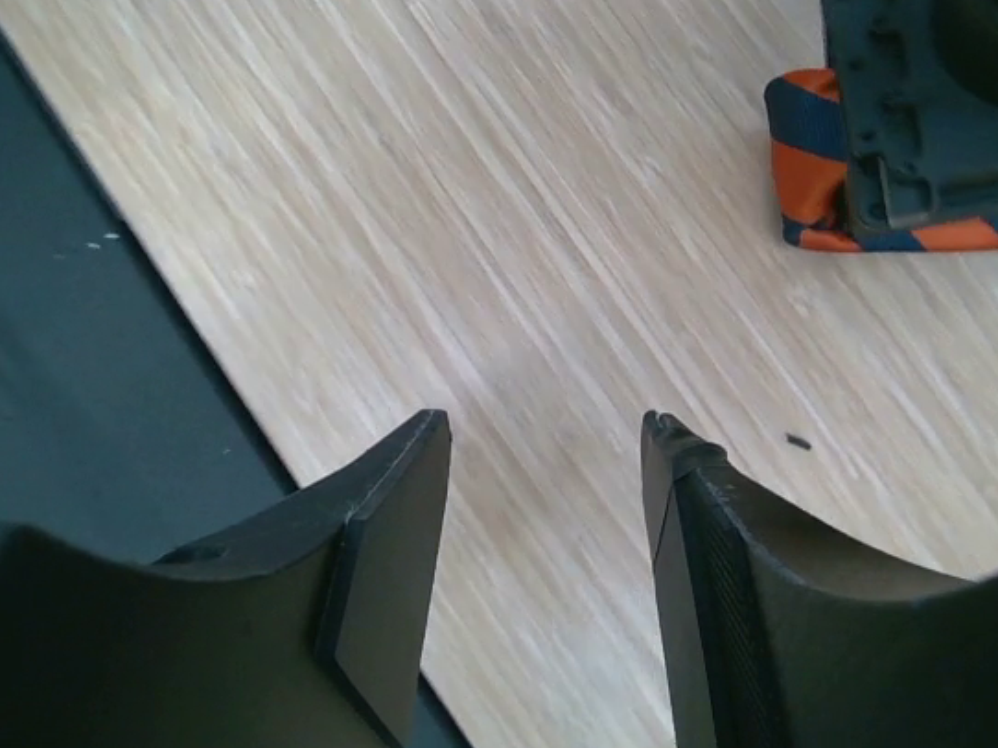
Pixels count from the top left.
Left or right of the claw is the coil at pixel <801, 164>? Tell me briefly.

Should be right.

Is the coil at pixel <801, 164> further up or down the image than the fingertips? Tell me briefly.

The coil at pixel <801, 164> is further up in the image.

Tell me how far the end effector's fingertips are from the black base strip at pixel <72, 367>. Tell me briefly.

roughly 18.6 cm

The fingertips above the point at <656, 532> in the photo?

Yes.

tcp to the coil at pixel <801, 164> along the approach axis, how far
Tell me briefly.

About 11.6 cm along the axis.

